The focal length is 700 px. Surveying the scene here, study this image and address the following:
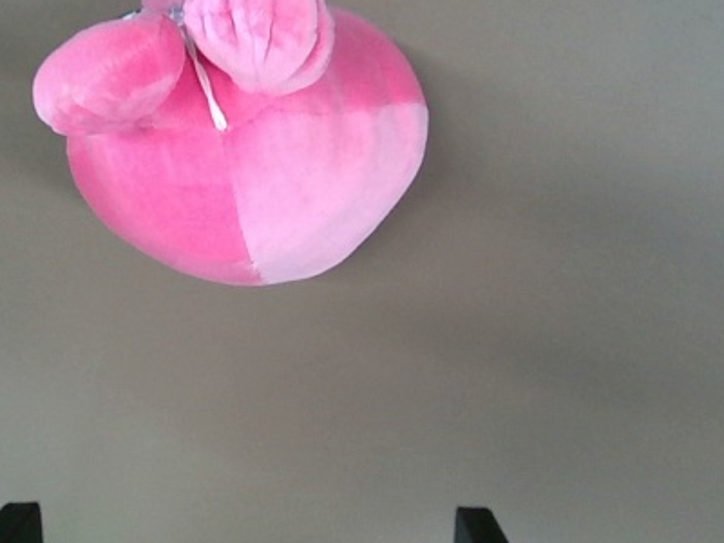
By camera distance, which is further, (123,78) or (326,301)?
(326,301)

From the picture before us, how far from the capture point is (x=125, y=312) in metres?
0.487

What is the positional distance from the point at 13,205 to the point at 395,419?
311 millimetres

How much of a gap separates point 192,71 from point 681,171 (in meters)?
0.321

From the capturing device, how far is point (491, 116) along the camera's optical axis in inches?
17.14

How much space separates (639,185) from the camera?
18.01 inches

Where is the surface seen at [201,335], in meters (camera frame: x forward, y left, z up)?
(0.496, 0.116, -0.046)

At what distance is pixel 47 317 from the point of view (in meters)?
0.487

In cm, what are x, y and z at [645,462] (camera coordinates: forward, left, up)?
(55.3, -21.5, -14.6)

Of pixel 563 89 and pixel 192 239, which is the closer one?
pixel 192 239

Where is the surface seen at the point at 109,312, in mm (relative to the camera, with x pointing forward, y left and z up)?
(487, 180, -29)

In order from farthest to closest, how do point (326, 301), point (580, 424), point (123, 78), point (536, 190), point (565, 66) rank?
1. point (580, 424)
2. point (326, 301)
3. point (536, 190)
4. point (565, 66)
5. point (123, 78)

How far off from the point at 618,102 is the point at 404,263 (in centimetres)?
16.4

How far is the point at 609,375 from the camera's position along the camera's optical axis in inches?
20.38

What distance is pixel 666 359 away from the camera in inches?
20.21

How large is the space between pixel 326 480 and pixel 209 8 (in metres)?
0.408

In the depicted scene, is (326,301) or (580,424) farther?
(580,424)

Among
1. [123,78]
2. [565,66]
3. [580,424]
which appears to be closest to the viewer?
[123,78]

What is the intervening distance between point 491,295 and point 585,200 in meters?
0.087

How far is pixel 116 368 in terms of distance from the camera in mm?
507

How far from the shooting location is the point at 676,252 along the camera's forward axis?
0.478 meters

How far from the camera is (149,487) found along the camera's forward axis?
55.6 centimetres

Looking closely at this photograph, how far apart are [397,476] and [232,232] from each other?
316 millimetres
